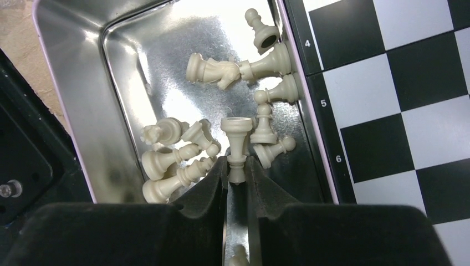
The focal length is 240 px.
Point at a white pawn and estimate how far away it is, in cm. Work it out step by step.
Location: (266, 152)
Opposite edges: (258, 158), (294, 140)
Apparent size = √((294 − 258)² + (158 − 140)²) = 40 px
Actual size ≈ 2.4 cm
Depth = focal length × actual size / apparent size = 240 × 2.4 / 40 = 14.4 cm
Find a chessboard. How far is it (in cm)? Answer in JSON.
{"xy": [384, 48], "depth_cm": 12.2}
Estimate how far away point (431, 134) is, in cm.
12.3
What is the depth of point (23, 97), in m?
0.175
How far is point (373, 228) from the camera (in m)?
0.032
